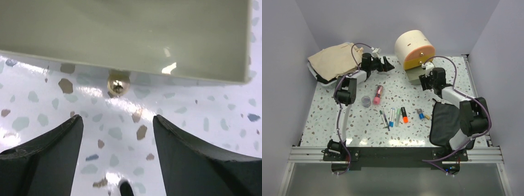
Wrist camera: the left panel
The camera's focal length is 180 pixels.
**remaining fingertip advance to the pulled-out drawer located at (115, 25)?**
About 140 mm

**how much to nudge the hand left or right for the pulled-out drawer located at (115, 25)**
Left: 3 mm

